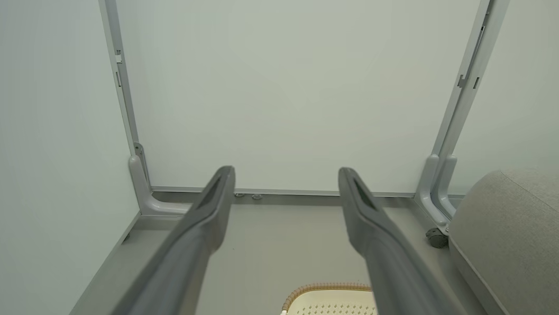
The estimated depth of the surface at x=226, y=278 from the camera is 66.4 cm.
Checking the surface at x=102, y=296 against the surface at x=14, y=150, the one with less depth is the surface at x=14, y=150.
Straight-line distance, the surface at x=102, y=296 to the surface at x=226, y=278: 29.5 cm.
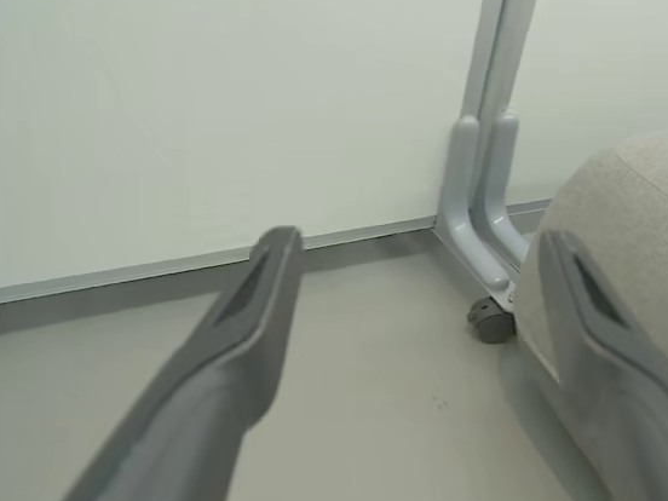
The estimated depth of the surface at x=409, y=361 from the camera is 72.9 cm.
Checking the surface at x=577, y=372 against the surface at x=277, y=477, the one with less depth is the surface at x=577, y=372.
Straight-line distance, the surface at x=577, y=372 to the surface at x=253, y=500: 54.8 cm.
